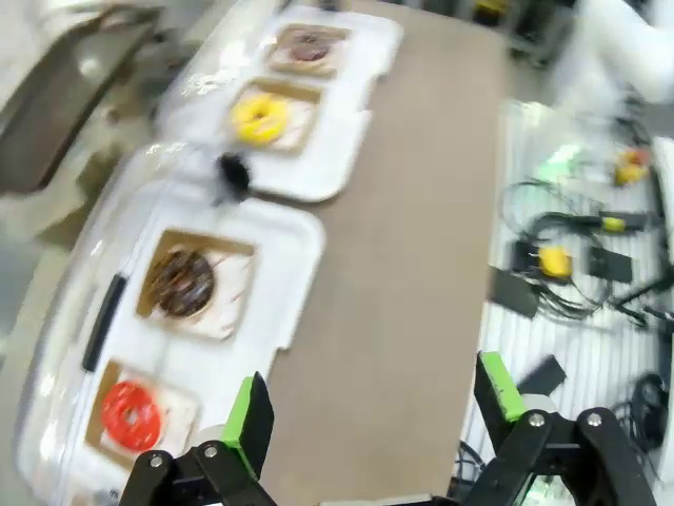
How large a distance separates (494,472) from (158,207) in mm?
561

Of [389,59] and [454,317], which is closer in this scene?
[454,317]

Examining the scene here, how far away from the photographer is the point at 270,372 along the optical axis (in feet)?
1.514

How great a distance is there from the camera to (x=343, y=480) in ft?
1.377

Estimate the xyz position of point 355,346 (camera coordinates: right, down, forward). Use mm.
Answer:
(25, 112, 481)

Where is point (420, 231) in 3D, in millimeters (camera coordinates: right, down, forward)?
(122, -39, 540)

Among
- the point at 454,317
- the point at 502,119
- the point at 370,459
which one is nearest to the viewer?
the point at 370,459

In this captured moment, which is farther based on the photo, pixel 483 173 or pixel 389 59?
pixel 389 59

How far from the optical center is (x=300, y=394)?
45.7 cm

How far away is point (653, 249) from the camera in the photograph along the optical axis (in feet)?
2.276

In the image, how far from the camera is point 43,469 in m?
0.382

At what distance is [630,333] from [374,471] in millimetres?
614

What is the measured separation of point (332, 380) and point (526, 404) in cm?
38.0

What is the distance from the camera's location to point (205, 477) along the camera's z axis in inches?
3.63

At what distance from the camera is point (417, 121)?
612mm

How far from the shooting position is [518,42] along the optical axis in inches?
76.89

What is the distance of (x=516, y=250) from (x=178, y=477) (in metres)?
0.708

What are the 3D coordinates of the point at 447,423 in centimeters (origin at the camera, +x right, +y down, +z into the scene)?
(14.3, 21.2, 44.7)

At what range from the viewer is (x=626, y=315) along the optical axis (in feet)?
2.090

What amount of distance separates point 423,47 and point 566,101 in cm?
32.0

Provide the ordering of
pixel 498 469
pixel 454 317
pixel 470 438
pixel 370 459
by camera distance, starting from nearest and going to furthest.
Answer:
pixel 498 469 < pixel 370 459 < pixel 454 317 < pixel 470 438

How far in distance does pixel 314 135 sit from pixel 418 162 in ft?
0.559

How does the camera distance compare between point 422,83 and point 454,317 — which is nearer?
point 454,317
